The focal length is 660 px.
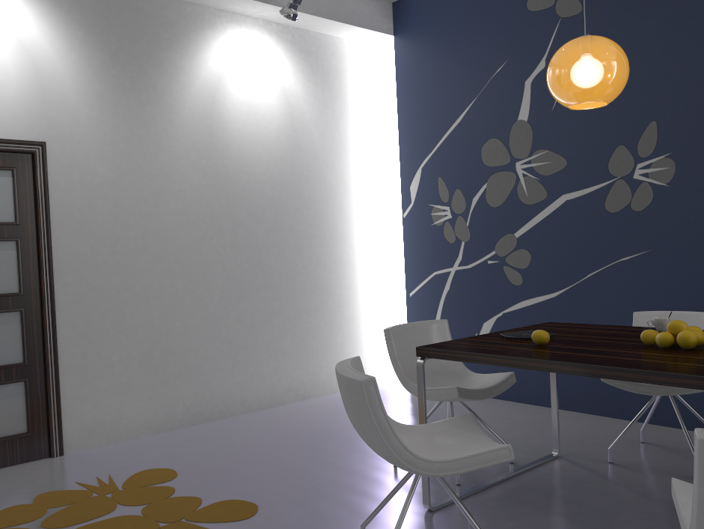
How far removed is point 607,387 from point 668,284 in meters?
0.86

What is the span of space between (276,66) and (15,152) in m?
2.21

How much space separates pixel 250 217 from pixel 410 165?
1.56 meters

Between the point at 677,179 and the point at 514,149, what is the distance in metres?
1.28

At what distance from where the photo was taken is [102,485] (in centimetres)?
376

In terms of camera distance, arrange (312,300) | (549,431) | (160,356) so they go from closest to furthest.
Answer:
1. (549,431)
2. (160,356)
3. (312,300)

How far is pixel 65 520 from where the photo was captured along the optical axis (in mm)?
3265

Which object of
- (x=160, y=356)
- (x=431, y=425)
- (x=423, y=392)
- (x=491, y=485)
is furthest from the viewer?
(x=160, y=356)

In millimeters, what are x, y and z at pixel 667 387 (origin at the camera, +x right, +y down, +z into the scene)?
(1635, 633, 3403)

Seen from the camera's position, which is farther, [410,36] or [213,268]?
[410,36]

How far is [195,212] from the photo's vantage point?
5071 mm

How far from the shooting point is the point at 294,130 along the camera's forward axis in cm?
568

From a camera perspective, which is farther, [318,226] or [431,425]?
[318,226]

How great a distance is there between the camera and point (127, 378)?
4.70m

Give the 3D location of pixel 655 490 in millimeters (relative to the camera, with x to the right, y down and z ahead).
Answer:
(1497, 1112, 3239)

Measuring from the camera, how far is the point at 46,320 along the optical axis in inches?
171

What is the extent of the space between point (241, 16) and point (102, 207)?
6.40 ft

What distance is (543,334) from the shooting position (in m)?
2.95

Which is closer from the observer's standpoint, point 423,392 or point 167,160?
point 423,392

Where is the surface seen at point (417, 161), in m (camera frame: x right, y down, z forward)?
(0.59, -0.92, 5.90)

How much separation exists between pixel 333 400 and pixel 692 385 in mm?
3772

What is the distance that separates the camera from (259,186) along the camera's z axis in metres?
5.45

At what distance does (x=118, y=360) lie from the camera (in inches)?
184
